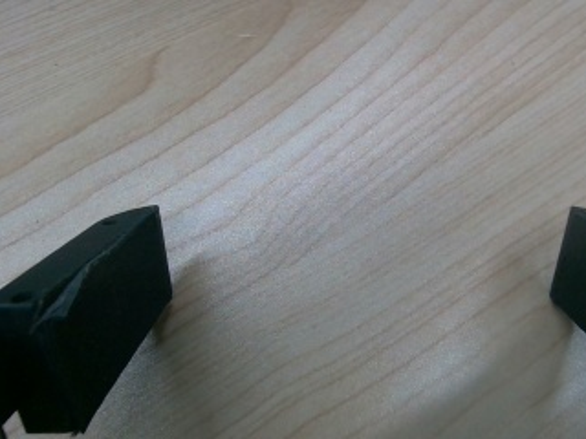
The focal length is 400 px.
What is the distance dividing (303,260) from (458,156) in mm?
76

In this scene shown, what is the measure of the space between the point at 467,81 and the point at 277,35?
90mm

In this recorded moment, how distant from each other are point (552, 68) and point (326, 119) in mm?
107

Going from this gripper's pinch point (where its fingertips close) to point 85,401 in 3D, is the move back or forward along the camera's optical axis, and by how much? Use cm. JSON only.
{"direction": "back", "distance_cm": 3.6}

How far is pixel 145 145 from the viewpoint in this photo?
0.17 m

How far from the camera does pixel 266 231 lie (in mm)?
147

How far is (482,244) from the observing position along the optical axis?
13.9 cm

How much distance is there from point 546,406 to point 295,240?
9.7 centimetres

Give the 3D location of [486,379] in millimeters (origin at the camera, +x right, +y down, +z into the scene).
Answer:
(61, 51, 121)

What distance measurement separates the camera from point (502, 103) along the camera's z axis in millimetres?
164

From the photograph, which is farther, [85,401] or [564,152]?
[564,152]

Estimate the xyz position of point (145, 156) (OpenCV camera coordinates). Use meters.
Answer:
(-0.058, -0.025, 0.164)

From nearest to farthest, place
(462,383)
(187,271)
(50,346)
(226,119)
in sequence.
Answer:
(50,346) → (462,383) → (187,271) → (226,119)

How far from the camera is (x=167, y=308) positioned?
0.14m

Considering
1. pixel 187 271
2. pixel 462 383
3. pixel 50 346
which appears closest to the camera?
pixel 50 346

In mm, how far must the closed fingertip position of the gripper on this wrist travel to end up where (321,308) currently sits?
38

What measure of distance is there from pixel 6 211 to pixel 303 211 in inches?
4.38

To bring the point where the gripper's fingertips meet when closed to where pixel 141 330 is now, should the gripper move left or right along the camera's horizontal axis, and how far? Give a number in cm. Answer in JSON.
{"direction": "left", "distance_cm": 5.3}

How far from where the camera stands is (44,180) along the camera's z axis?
0.16m

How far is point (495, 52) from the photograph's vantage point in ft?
0.58

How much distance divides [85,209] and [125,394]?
0.07m

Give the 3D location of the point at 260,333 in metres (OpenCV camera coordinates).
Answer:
(-0.010, 0.038, 0.132)

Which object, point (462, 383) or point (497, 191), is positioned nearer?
point (462, 383)

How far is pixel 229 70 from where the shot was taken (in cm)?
18.0

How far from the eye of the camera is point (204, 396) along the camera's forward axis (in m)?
0.13

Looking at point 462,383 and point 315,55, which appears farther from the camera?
point 315,55

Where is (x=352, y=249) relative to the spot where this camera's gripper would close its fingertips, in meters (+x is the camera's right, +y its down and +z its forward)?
(0.002, 0.009, 0.032)
